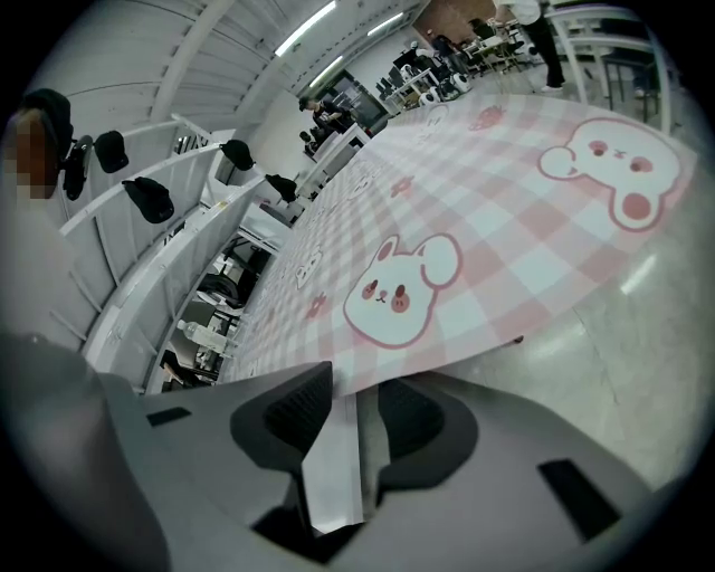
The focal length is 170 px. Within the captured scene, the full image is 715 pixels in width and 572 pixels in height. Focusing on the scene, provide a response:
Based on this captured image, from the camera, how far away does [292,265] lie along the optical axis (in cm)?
37.6

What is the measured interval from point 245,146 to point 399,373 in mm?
1467

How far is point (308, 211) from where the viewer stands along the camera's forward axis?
24.73 inches

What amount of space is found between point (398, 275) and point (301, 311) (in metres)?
0.142

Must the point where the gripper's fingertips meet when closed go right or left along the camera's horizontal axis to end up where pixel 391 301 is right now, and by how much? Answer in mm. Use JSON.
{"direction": "right", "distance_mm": 28}

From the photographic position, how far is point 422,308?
0.091 metres

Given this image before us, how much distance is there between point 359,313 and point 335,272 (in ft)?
0.194

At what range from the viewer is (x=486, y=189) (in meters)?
0.091

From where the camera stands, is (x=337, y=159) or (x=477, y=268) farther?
(x=337, y=159)

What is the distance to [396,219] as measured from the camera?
0.135 metres

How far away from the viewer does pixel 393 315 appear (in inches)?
3.98

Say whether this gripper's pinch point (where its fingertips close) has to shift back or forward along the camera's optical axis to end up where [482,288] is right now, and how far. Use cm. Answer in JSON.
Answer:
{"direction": "back", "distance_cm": 3.1}

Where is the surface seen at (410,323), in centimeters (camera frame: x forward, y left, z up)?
(9.3, -3.0, -2.3)

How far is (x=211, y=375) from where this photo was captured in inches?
34.32

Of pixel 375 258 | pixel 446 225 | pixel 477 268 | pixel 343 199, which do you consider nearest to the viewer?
pixel 477 268

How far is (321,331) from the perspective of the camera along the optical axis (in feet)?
0.444

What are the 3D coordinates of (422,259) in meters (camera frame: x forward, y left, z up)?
(0.103, -0.041, 0.015)

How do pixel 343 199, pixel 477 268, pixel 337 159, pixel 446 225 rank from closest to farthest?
pixel 477 268, pixel 446 225, pixel 343 199, pixel 337 159

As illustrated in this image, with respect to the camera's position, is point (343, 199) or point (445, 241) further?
point (343, 199)

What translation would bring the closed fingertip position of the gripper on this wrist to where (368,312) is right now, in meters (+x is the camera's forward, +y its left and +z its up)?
(0.007, -0.013, 0.033)

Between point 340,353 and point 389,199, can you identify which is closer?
point 340,353

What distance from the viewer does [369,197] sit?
22.2 centimetres

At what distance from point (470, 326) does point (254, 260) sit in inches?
78.40

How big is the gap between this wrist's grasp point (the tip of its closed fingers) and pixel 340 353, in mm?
9

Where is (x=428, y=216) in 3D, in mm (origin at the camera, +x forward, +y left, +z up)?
(115, -52, 49)

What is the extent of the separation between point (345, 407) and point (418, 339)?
29.56 inches

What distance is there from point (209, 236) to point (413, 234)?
0.976 metres
